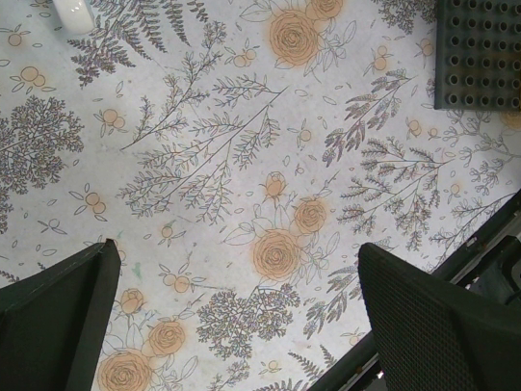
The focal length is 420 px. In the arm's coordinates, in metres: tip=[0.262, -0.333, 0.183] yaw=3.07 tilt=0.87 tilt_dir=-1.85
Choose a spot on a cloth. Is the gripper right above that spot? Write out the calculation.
Cloth: pixel (236, 288)
Spot straight below the gripper: (184, 214)
Gap right in the image: about 0.041 m
Gap up in the image: about -0.059 m
Image right, in the arm's axes = (cos(yaw), sin(yaw)) = (cos(3.07), sin(3.07)) = (-0.997, 0.072)
Image up, in the arm's axes = (-sin(yaw), cos(yaw)) = (-0.072, -0.997)
Move = gap right * image right + gap up * image up = 0.041 * (-0.997, 0.072) + (-0.059) * (-0.072, -0.997) = (-0.037, 0.062) m
Target = tip + move = (0.262, -0.333) + (-0.037, 0.062) = (0.225, -0.271) m
Distance to move = sqrt((-0.037)^2 + 0.062^2) = 0.072 m
Lined up (within 0.02 m)? 0.072 >= 0.02, so no
